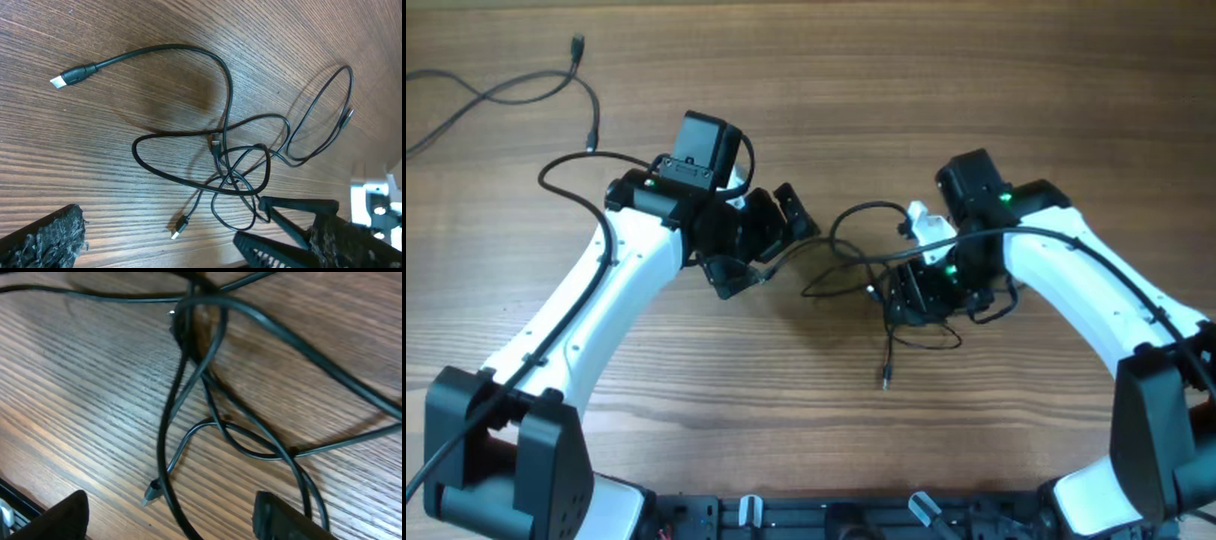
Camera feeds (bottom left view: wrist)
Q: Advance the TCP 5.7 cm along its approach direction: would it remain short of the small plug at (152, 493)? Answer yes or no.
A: Yes
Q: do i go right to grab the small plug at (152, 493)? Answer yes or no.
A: No
